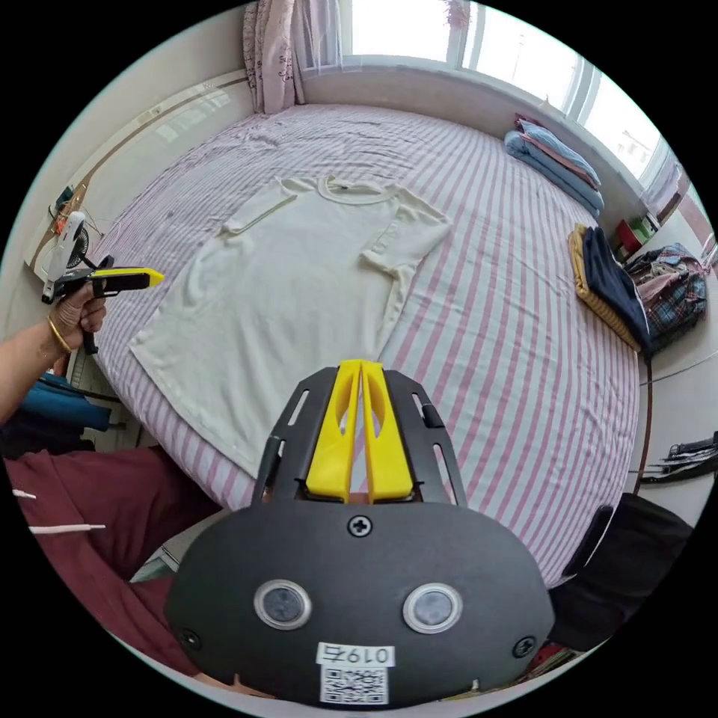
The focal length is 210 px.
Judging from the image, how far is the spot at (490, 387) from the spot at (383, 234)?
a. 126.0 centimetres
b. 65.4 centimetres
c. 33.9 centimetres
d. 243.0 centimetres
c.
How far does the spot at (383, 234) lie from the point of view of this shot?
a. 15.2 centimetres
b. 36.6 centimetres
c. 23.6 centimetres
b.
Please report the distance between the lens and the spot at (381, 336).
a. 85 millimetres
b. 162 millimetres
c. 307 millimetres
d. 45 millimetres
c.
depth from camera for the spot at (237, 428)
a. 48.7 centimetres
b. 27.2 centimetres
b.
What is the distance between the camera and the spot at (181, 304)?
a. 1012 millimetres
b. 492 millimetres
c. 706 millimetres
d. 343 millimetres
d.
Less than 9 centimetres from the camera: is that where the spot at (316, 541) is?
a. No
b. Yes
b.
